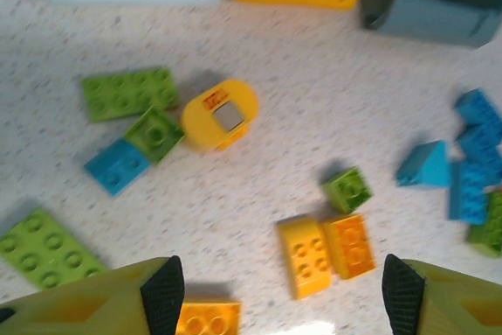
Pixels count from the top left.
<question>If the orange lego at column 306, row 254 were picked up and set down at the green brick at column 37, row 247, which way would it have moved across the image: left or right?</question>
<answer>left</answer>
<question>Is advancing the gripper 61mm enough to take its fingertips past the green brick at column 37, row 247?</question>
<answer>nope</answer>
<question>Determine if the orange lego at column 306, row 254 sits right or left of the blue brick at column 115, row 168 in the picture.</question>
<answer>right</answer>
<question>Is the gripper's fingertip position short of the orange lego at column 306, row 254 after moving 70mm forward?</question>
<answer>yep</answer>
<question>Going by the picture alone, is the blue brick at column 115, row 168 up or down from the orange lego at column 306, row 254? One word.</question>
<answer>up</answer>
